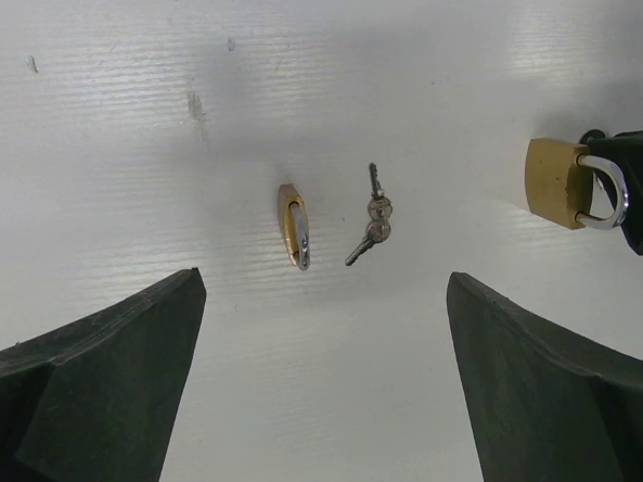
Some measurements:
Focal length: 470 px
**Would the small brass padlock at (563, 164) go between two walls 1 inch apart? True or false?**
False.

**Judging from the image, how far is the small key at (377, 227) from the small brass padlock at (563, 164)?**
Approx. 10.9 centimetres.

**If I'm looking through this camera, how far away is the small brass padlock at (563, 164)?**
Approx. 25.9 centimetres.

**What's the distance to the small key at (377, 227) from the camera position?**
Approx. 27.9 centimetres.

